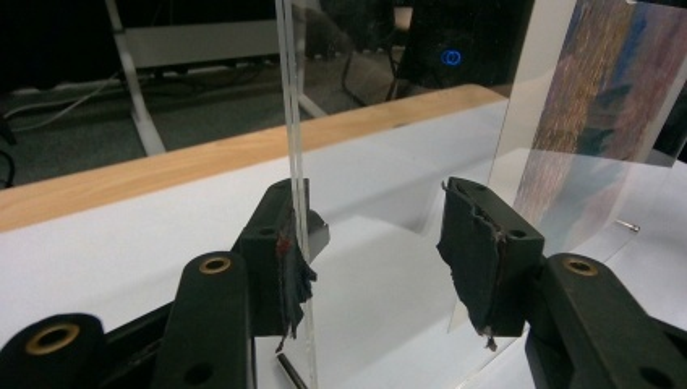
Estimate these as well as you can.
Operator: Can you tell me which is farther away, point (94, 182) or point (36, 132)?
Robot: point (36, 132)
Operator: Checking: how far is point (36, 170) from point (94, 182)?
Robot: 127.2 cm
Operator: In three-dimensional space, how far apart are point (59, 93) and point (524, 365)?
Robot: 214.4 cm
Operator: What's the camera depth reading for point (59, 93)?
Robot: 166.3 cm
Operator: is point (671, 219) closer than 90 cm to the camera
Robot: yes
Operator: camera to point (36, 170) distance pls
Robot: 126.0 cm
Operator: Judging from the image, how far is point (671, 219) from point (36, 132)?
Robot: 194.4 cm
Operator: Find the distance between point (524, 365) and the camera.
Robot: 21.8 cm
